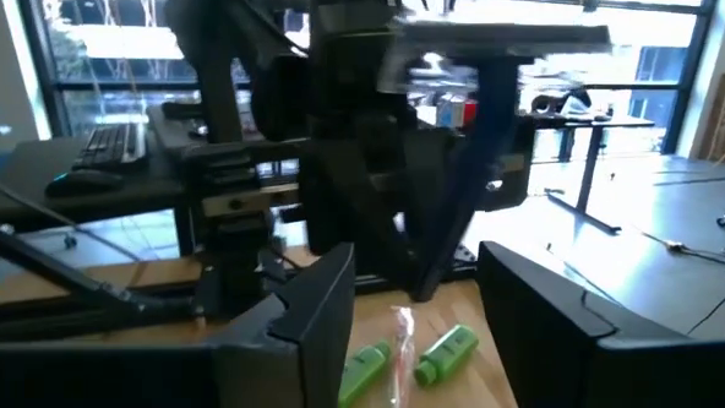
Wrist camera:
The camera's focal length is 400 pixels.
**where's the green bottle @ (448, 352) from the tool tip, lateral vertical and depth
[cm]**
6.4 right; 29.2 down; 27.2 forward

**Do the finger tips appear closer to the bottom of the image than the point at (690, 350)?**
no

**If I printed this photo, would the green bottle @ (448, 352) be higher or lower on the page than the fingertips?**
lower

